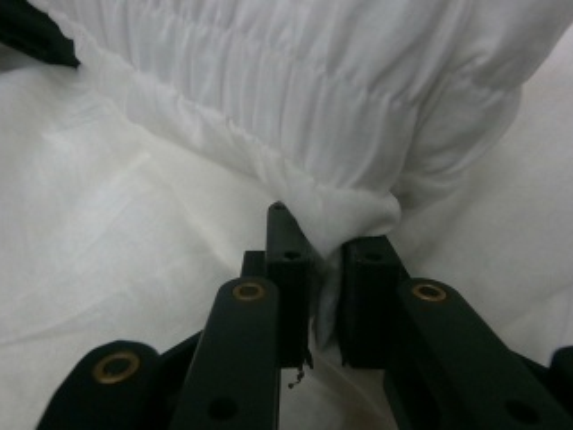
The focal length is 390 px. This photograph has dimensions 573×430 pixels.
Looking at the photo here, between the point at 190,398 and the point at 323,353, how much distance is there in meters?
0.045

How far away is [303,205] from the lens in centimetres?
9.0

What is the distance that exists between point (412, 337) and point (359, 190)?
0.035 m

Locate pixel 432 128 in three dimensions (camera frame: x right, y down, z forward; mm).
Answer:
(31, -18, 82)

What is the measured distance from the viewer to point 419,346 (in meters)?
0.062

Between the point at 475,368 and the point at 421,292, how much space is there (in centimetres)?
1.9

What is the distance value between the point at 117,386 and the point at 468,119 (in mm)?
78

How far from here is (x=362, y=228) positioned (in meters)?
0.087

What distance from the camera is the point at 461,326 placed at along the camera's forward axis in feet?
0.205

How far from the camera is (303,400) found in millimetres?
87

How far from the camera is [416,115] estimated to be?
0.080 meters

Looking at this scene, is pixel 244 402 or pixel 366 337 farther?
pixel 366 337

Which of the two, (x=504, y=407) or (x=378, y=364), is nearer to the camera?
(x=504, y=407)

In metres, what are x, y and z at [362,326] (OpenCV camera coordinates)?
(0.015, 0.022, 0.077)

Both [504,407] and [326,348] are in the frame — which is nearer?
[504,407]

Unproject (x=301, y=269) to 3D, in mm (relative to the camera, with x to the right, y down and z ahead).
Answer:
(3, 11, 77)

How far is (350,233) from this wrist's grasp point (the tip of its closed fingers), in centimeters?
2.7

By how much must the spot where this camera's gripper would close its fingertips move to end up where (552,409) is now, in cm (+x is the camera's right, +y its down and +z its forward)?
(2.6, 1.7, -6.5)

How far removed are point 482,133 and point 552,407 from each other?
54 millimetres

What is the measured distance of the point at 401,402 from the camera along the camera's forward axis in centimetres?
7.0

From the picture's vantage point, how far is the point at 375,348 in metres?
0.078

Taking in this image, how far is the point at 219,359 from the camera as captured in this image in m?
0.054
